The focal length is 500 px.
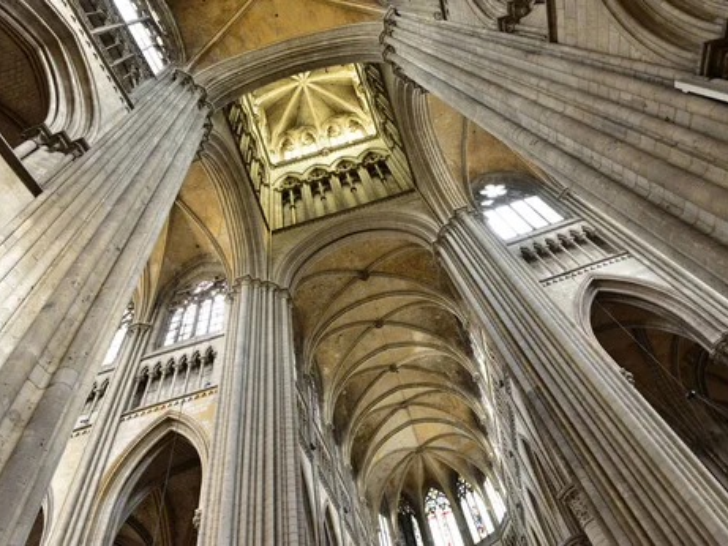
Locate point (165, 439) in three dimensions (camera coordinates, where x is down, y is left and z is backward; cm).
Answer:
(340, 406, -1035)

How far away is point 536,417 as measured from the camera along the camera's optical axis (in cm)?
793

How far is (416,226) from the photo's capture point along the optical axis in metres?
14.2

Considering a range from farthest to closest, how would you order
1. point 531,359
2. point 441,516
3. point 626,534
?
1. point 441,516
2. point 531,359
3. point 626,534

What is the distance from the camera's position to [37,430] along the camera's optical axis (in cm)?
331

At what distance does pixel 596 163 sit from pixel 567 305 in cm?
641

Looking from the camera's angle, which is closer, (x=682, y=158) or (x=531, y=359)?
(x=682, y=158)

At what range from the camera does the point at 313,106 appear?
1923cm

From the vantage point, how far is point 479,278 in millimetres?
10746

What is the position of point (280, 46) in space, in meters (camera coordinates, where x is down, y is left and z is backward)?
(-5.70, 2.10, -12.71)

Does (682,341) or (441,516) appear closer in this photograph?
(682,341)

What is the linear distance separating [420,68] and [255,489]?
7.59m

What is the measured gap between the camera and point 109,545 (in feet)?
27.7

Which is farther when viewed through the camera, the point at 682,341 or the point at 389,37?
the point at 682,341

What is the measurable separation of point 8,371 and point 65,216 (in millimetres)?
1715

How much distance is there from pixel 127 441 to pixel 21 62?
6.93 meters

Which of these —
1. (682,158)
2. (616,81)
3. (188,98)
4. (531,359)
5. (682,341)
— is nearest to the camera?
(682,158)

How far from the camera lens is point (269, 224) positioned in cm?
1527

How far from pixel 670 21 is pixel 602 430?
5125 mm

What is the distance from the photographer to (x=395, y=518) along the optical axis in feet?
72.3

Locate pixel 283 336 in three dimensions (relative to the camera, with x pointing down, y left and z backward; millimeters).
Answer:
(1449, 1821, -11451)

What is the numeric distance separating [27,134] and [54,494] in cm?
667

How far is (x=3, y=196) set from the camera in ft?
14.0
